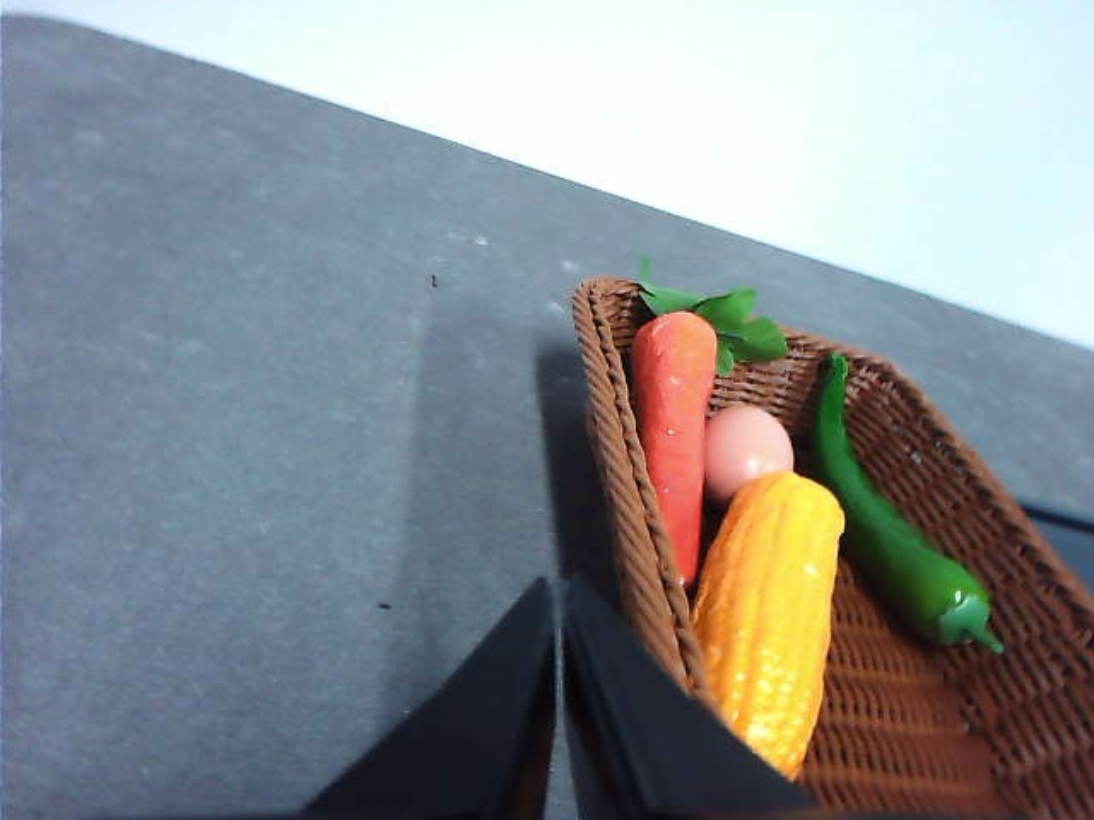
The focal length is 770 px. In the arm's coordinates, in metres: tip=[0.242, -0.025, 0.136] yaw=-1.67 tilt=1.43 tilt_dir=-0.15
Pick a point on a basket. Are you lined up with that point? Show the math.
Basket: at (624, 496)
Where the gripper would land if it went straight down: below the picture
Error right in the picture ≈ 0.039 m
Error up in the picture ≈ 0.113 m
Picture right, in the arm's axes = (cos(yaw), sin(yaw)) = (cos(-1.67), sin(-1.67)) = (-0.099, -0.995)
Picture up, in the arm's axes = (-sin(yaw), cos(yaw)) = (0.995, -0.099)
Move = error right × picture right + error up × picture up = 0.039 × (-0.099, -0.995) + 0.113 × (0.995, -0.099) = (0.109, -0.050) m
Target = tip + move = (0.242, -0.025) + (0.109, -0.050) = (0.351, -0.075) m
Distance to move = √(0.109² + (-0.050)²) = 0.120 m
Lined up (within 0.02 m)? 0.120 ≥ 0.02, so no
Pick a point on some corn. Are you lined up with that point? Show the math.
Corn: at (768, 617)
Where the gripper would land if it went straight down: below the picture
Error right in the picture ≈ 0.089 m
Error up in the picture ≈ 0.086 m
Picture right, in the arm's axes = (cos(yaw), sin(yaw)) = (cos(-1.67), sin(-1.67)) = (-0.099, -0.995)
Picture up, in the arm's axes = (-sin(yaw), cos(yaw)) = (0.995, -0.099)
Move = error right × picture right + error up × picture up = 0.089 × (-0.099, -0.995) + 0.086 × (0.995, -0.099) = (0.077, -0.097) m
Target = tip + move = (0.242, -0.025) + (0.077, -0.097) = (0.319, -0.122) m
Distance to move = √(0.077² + (-0.097)²) = 0.124 m
Lined up (within 0.02 m)? 0.124 ≥ 0.02, so no
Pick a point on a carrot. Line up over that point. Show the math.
Carrot: at (676, 429)
Where the gripper would land if it went straight down: below the picture
Error right in the picture ≈ 0.071 m
Error up in the picture ≈ 0.191 m
Picture right, in the arm's axes = (cos(yaw), sin(yaw)) = (cos(-1.67), sin(-1.67)) = (-0.099, -0.995)
Picture up, in the arm's axes = (-sin(yaw), cos(yaw)) = (0.995, -0.099)
Move = error right × picture right + error up × picture up = 0.071 × (-0.099, -0.995) + 0.191 × (0.995, -0.099) = (0.183, -0.090) m
Target = tip + move = (0.242, -0.025) + (0.183, -0.090) = (0.425, -0.115) m
Distance to move = √(0.183² + (-0.090)²) = 0.204 m
Lined up before moving (within 0.02 m)? 0.204 ≥ 0.02, so no
